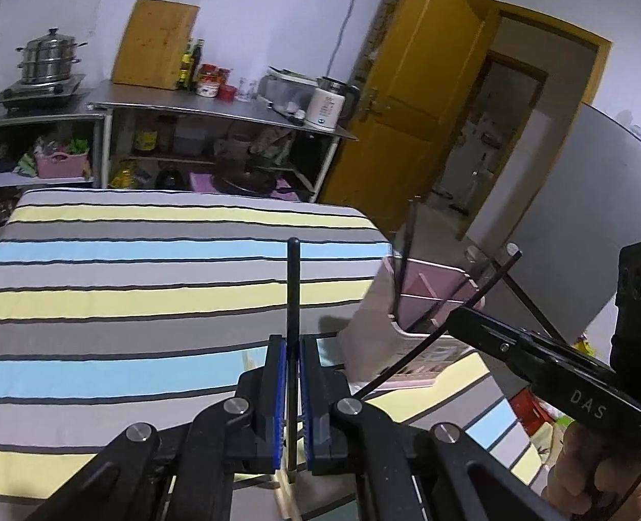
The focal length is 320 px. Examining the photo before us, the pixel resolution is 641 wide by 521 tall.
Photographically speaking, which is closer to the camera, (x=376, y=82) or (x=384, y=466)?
(x=384, y=466)

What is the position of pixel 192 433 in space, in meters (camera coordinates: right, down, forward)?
(-0.030, 0.043, 0.064)

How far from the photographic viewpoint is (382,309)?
34.0 cm

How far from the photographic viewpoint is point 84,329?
273 millimetres

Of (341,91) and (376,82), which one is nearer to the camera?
(341,91)

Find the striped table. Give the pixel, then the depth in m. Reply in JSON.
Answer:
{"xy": [119, 304], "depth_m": 0.322}

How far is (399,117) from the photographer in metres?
1.59

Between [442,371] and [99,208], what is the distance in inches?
23.65

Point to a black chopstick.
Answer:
[293,283]

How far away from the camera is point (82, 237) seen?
1.218 feet

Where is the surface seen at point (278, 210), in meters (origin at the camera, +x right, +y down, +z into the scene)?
(-0.088, -0.105, 0.645)

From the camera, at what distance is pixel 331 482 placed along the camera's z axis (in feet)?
0.84

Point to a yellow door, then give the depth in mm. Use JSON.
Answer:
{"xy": [421, 79], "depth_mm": 1473}

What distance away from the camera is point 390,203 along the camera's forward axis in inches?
81.21

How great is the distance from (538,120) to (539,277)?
2158 mm

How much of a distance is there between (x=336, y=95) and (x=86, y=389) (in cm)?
135.4

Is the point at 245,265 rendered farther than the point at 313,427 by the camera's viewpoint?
Yes

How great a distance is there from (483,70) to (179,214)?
3555 millimetres

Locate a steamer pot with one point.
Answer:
(48,56)

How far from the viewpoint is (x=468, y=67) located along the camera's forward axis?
155.0 cm

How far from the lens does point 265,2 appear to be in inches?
45.59
